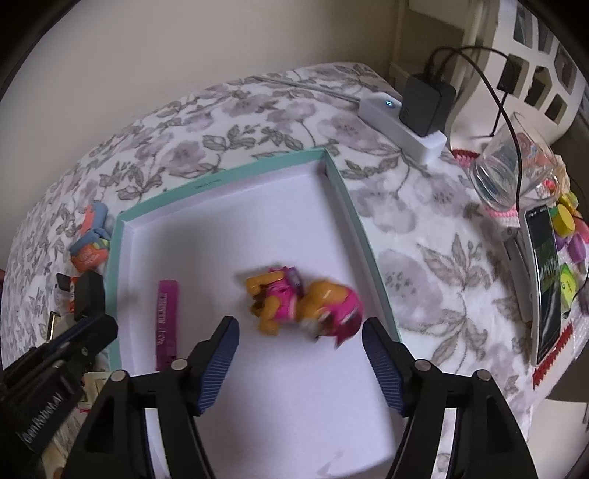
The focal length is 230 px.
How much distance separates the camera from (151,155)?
0.848 feet

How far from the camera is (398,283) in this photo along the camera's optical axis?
172mm

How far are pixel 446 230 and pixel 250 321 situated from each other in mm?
197

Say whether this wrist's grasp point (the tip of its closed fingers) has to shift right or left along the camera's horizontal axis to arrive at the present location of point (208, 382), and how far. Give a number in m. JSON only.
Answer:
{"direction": "left", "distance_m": 0.035}

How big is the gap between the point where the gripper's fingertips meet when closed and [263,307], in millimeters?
27

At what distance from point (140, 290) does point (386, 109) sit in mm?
339

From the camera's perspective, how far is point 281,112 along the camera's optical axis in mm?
262

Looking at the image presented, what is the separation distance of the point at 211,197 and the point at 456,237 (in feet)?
0.807

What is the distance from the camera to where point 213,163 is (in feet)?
0.773

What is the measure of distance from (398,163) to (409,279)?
0.133m

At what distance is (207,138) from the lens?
25.5cm

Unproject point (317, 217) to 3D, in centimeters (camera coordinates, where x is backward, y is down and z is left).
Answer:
(-19.6, -3.6, -1.6)

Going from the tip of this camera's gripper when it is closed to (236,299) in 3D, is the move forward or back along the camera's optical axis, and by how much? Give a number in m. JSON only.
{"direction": "forward", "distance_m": 0.045}

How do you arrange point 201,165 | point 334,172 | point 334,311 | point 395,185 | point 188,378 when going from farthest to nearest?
point 201,165
point 395,185
point 334,172
point 334,311
point 188,378

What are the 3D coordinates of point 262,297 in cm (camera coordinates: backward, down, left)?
(-15.0, 2.6, 2.5)

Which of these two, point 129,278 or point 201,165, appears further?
point 201,165

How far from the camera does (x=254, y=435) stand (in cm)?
13.4

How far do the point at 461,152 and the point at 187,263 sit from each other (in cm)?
36.4

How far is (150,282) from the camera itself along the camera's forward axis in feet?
0.609

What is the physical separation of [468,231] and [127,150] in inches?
19.92

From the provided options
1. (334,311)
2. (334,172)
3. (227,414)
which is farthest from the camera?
(334,172)

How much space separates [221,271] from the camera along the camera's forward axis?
184 millimetres

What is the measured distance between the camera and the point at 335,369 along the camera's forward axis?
15.0 cm

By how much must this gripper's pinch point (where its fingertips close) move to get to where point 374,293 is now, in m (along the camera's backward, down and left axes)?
(-0.029, -0.011, -0.054)

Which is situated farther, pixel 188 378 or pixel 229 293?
pixel 229 293

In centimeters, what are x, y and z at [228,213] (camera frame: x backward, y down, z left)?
(-20.5, -4.4, 6.7)

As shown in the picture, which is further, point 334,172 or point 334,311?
point 334,172
